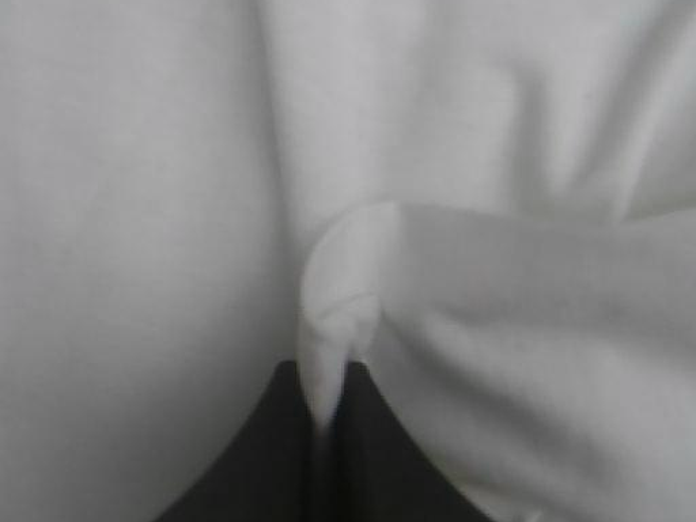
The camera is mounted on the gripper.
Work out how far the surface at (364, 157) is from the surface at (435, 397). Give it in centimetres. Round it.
About 5 centimetres
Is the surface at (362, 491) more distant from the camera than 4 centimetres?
Yes
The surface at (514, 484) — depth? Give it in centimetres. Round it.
About 12 centimetres
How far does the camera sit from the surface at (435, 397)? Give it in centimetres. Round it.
About 13 centimetres
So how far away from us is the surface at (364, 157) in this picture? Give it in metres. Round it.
About 0.13 metres
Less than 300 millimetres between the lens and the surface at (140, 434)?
Yes
